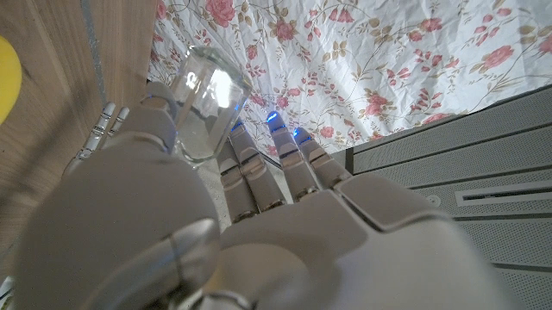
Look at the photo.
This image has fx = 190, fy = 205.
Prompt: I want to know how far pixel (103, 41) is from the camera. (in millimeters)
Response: approximately 373 millimeters

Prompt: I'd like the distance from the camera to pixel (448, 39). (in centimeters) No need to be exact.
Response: approximately 41 centimeters

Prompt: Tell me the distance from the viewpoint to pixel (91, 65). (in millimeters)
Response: approximately 378 millimeters

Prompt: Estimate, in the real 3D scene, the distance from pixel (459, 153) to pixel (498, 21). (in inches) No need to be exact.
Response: approximately 43 inches

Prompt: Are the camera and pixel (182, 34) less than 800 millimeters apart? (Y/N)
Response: Y

